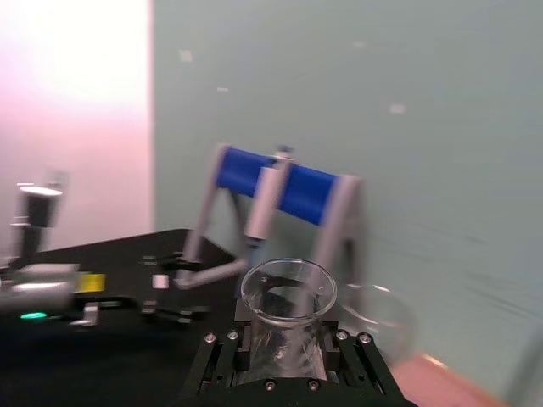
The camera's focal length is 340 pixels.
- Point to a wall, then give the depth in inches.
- (356,85), 19 inches
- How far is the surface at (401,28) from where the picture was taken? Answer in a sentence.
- The photo places the surface at (401,28) at a depth of 17 inches.
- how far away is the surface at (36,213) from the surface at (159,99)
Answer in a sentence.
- The direct distance between the surface at (159,99) and the surface at (36,213) works out to 31 inches.
